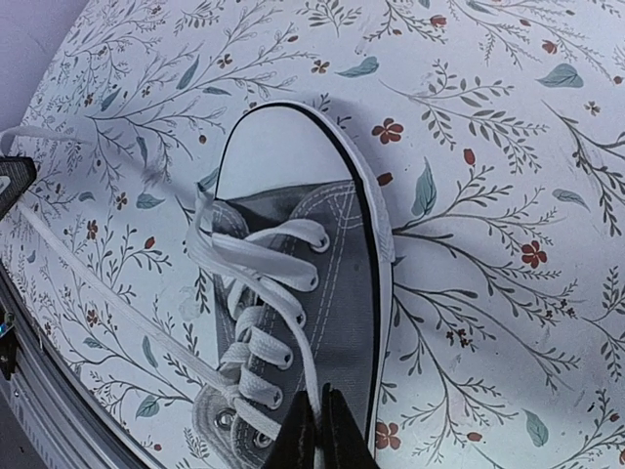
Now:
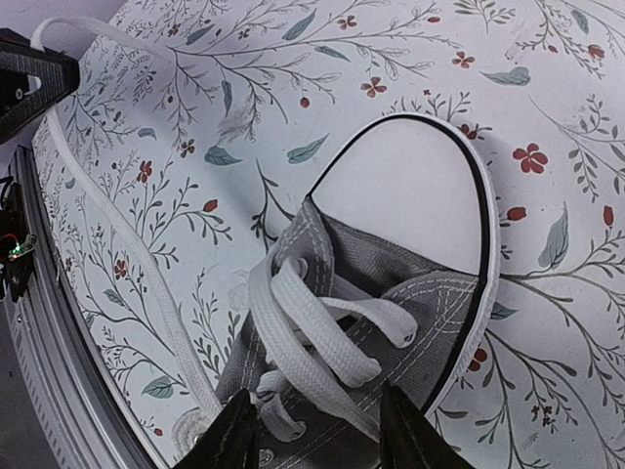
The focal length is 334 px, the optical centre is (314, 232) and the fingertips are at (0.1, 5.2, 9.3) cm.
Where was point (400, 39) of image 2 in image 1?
[268, 64]
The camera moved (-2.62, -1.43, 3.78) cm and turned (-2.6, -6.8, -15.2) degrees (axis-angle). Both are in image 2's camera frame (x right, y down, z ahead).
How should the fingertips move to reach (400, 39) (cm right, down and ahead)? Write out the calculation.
In image 1: (268, 64)
Lens distortion: too large to triangulate
Depth by eye ~ 17.4 cm
Right of the camera ~ 5.3 cm
Down from the camera ~ -11.7 cm
Offset = (right, down, depth) - fingertips = (5.3, -11.7, 17.4) - (0.1, 5.2, 9.3) = (5.2, -16.9, 8.1) cm
Would the fingertips close on that exact spot? no
